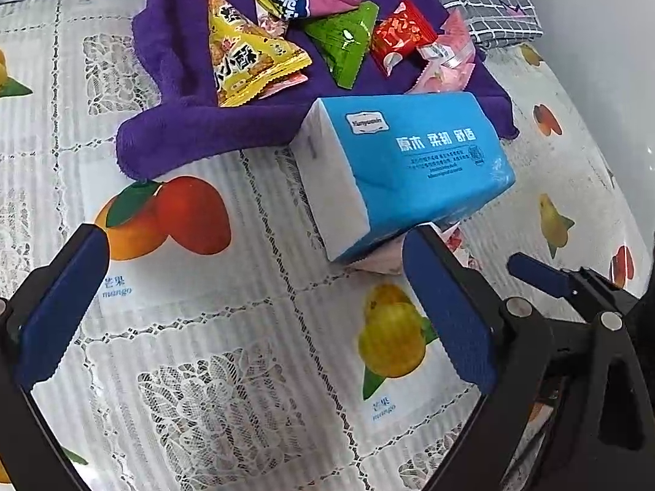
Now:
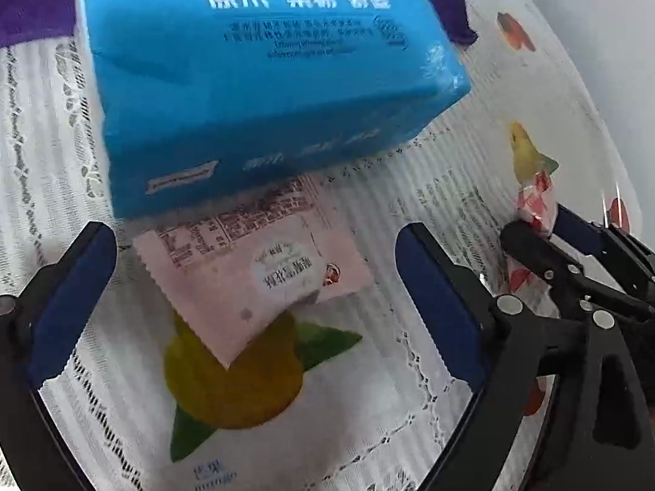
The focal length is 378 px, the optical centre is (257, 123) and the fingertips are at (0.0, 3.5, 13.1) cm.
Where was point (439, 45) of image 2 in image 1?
[499, 158]
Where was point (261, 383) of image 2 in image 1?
[405, 351]
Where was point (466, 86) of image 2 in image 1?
[513, 179]
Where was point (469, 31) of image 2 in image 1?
[514, 129]
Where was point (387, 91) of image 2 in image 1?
[474, 189]
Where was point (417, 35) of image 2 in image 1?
[488, 153]
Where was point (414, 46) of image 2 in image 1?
[487, 161]
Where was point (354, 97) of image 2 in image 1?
[461, 194]
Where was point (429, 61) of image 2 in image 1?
[494, 169]
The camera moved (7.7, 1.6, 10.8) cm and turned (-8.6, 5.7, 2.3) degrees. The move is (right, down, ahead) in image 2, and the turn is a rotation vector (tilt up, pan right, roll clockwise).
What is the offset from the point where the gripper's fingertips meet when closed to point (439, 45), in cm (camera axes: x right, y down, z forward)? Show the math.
In image 1: (499, 158)
Lens distortion: too large to triangulate
Estimated depth ≈ 14.6 cm
Right of the camera ≈ 7.8 cm
Down from the camera ≈ -3.3 cm
Offset = (right, down, depth) − fingertips = (7.8, -3.3, 14.6) − (0.0, 3.5, 13.1) = (7.8, -6.8, 1.5) cm
Between the fingers? no
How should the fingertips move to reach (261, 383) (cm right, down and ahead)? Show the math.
In image 1: (405, 351)
Lens distortion: too large to triangulate
Estimated depth ≈ 11.3 cm
Right of the camera ≈ 0.1 cm
Down from the camera ≈ 9.4 cm
Offset = (right, down, depth) − fingertips = (0.1, 9.4, 11.3) − (0.0, 3.5, 13.1) = (0.1, 5.9, -1.8) cm
Between the fingers? no
